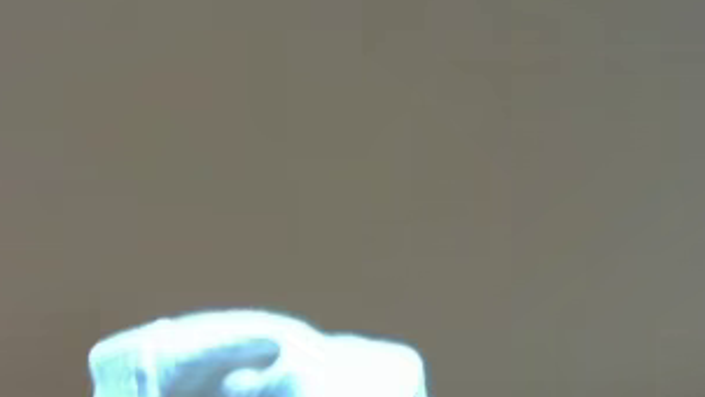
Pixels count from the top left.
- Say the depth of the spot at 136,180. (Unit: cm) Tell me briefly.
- Somewhere near 46.8 cm.
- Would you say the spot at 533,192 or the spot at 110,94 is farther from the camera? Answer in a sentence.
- The spot at 533,192 is deeper.
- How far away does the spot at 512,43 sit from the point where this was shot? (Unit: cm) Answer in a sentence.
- It's about 44.2 cm away.
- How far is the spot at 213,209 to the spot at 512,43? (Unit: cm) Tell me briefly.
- 21.3 cm
